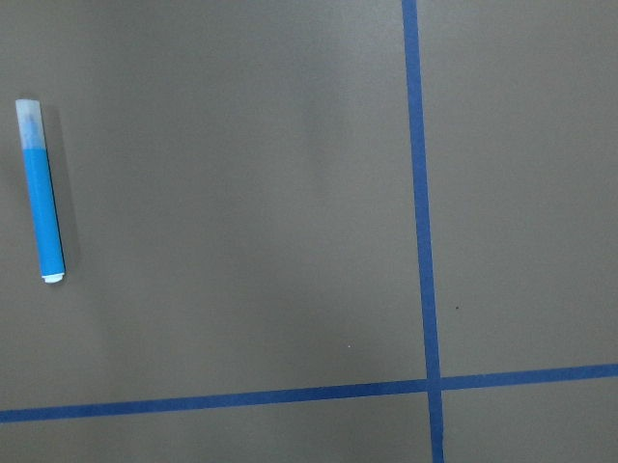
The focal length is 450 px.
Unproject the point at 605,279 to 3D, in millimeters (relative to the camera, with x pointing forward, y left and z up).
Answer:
(326, -218, -36)

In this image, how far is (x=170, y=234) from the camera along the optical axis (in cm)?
33.4

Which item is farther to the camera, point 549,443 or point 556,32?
point 549,443

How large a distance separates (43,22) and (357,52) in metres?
0.231

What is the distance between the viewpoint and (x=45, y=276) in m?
0.326

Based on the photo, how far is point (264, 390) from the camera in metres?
0.340

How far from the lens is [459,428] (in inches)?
13.30

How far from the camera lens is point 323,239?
1.085ft

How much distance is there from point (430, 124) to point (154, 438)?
0.317 m

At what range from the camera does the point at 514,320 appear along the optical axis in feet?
1.085

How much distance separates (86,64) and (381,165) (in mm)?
229

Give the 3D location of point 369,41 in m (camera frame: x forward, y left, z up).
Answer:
(0.319, -0.043, 0.135)

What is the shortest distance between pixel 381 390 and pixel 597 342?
164 millimetres

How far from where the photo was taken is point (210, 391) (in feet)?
1.120

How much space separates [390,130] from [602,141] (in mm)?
152

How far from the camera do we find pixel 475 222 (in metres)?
0.326

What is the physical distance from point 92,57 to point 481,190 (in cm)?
30.1

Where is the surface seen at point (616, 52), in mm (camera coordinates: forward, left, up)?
(315, -218, 126)

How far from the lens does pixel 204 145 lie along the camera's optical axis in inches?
12.92
